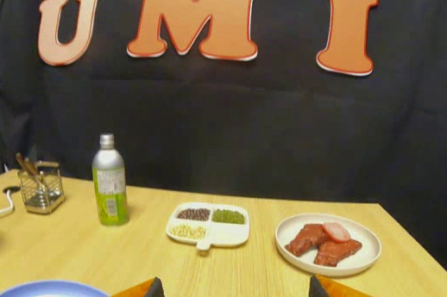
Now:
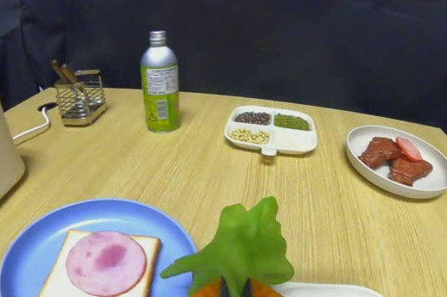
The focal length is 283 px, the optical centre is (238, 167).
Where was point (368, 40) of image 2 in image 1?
[301, 129]
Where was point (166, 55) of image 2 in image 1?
[114, 158]
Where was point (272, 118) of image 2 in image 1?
[211, 213]
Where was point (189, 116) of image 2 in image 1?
[137, 212]
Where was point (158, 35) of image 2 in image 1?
[107, 139]
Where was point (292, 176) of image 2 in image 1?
[224, 265]
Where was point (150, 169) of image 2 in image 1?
[99, 258]
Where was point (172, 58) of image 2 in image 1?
[119, 162]
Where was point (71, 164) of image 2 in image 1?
[32, 248]
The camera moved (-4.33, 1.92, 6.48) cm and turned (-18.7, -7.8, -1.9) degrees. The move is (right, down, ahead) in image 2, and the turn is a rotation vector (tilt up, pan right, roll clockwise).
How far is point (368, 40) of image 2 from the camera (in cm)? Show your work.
Match in image 1: (301, 129)
Lens distortion: too large to triangulate
Depth by eye: about 55.8 cm
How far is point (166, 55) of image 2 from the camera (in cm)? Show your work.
Match in image 1: (114, 158)
Lens distortion: too large to triangulate
Depth by eye: about 41.0 cm
